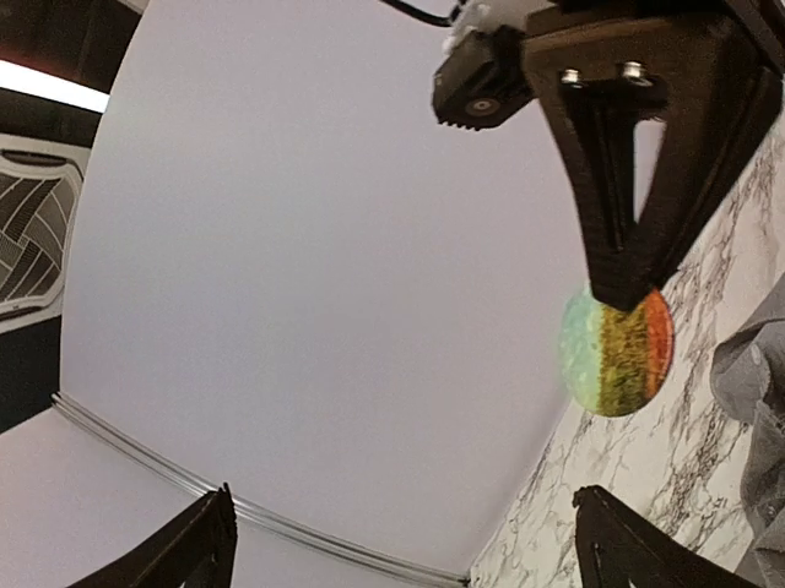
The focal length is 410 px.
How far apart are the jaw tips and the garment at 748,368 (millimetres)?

246 mm.

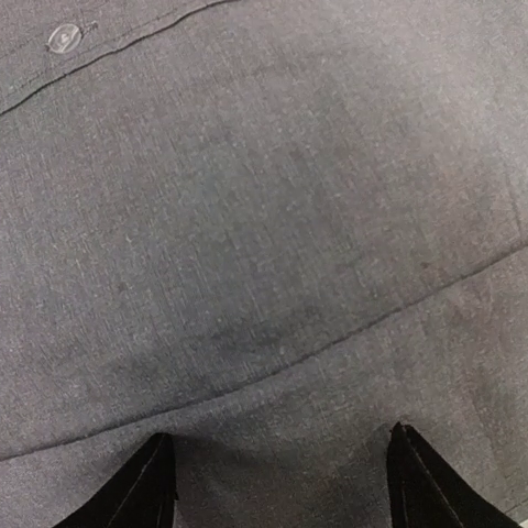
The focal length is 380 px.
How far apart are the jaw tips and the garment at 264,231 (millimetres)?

60 mm.

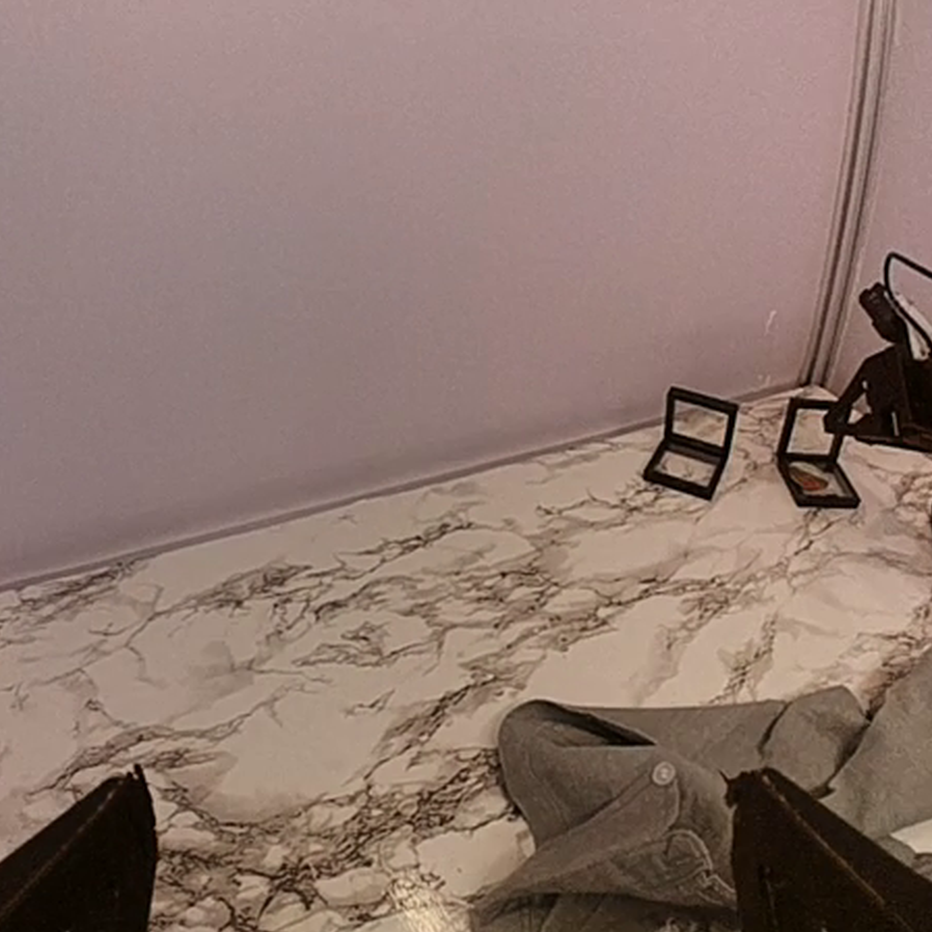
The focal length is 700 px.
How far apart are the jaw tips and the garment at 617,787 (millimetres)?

272 mm.

